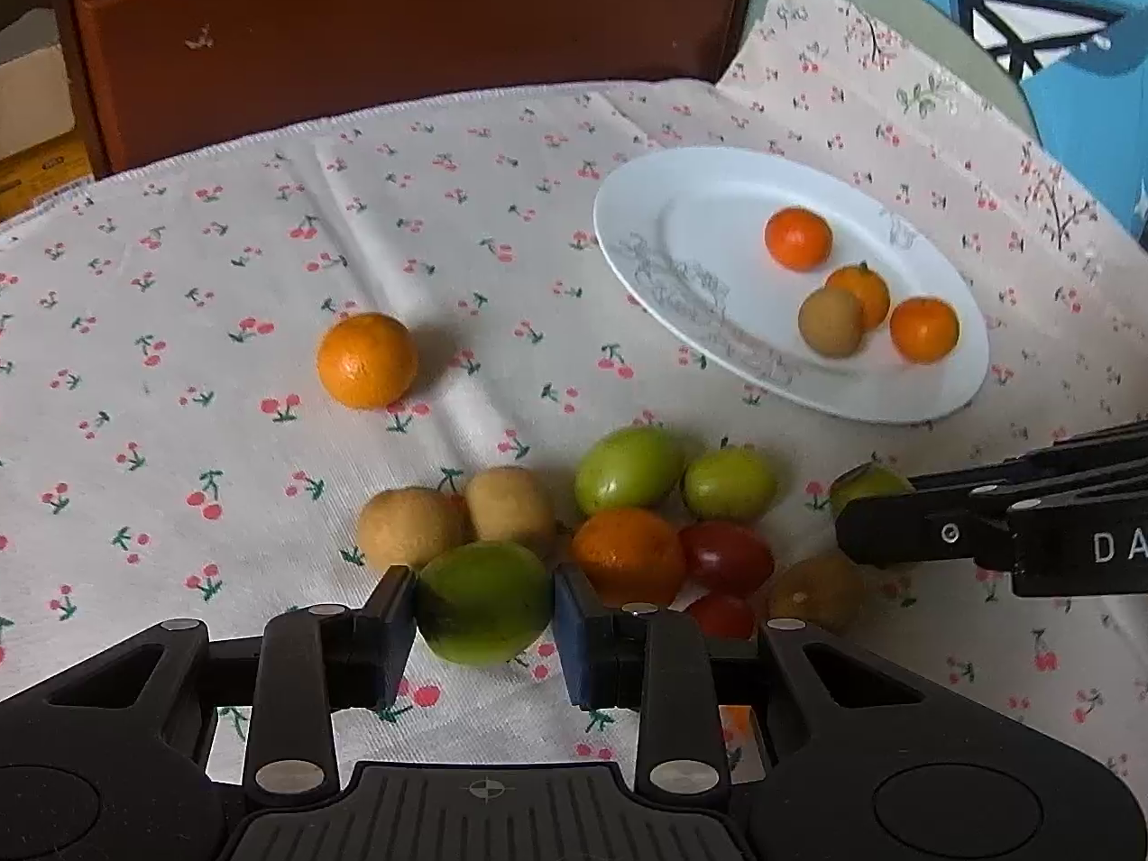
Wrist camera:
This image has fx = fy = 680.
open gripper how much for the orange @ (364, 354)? 3.3 centimetres
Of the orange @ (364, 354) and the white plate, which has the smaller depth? The orange
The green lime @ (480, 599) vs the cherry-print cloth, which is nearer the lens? The green lime
